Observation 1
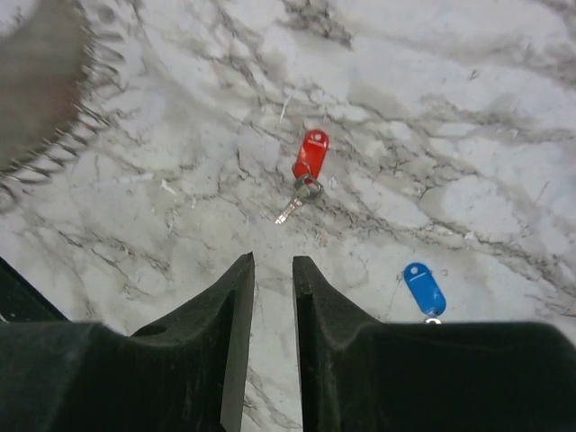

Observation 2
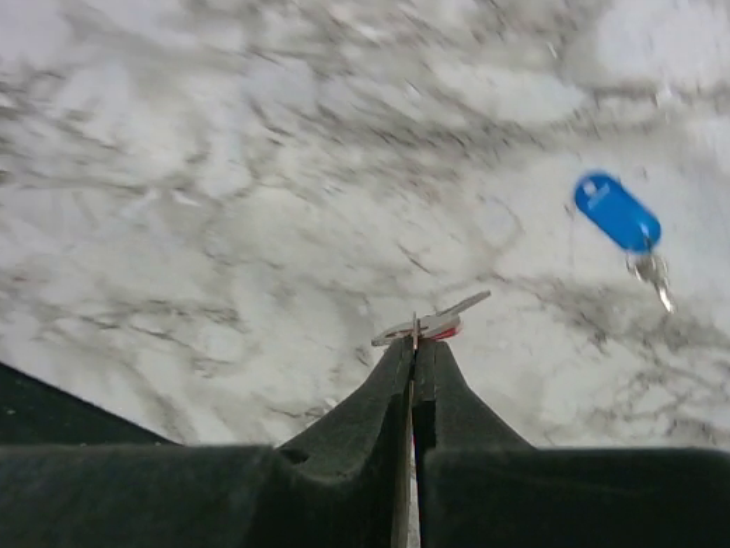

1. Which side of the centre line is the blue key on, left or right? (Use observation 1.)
right
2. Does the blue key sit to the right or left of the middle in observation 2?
right
